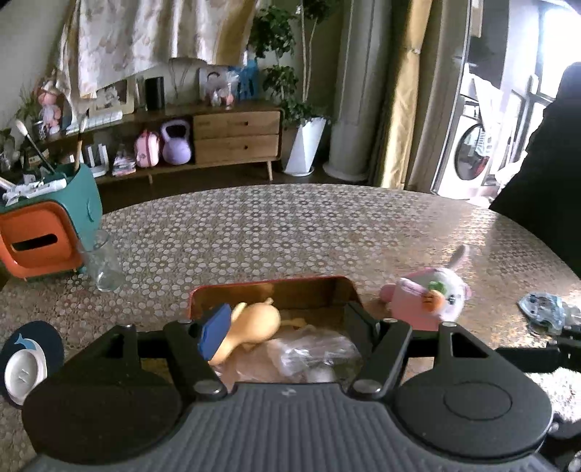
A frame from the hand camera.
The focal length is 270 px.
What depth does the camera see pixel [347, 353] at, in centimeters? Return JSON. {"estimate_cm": 24.3}
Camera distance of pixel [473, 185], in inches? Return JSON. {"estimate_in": 73.3}
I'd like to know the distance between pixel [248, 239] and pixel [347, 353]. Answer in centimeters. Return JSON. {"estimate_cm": 26.9}
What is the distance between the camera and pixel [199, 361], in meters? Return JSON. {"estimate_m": 0.072}
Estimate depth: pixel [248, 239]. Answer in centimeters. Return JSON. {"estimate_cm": 45.4}
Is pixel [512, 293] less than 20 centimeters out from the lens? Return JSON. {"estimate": false}
